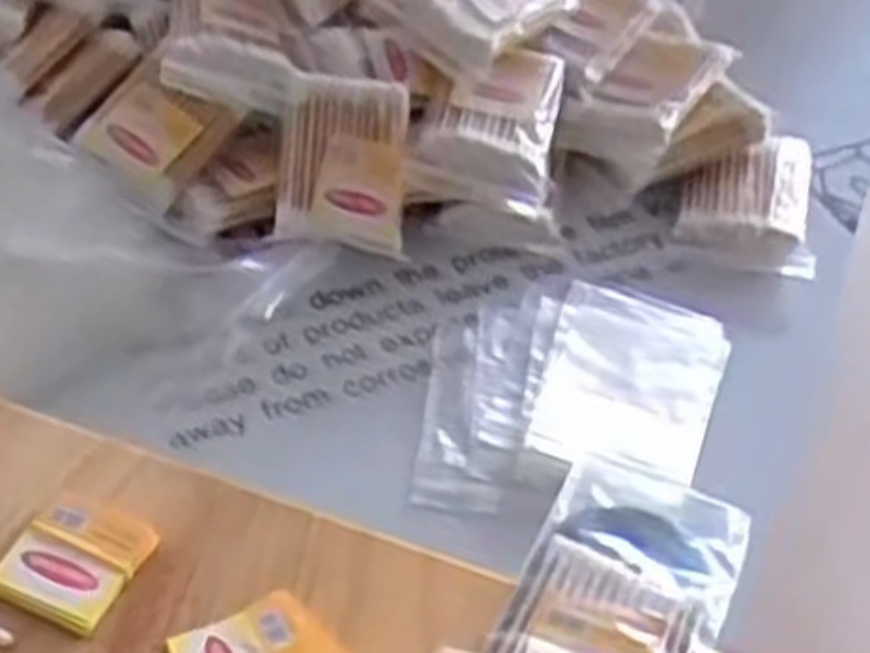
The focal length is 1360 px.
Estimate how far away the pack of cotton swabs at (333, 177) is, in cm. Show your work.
Endpoints: (344, 78), (344, 247)
Real size ≈ 7.9 cm
Apparent size = 247 − 78 = 169 px
Distance = focal length × real size / apparent size = 1360 × 7.9 / 169 = 63.6 cm
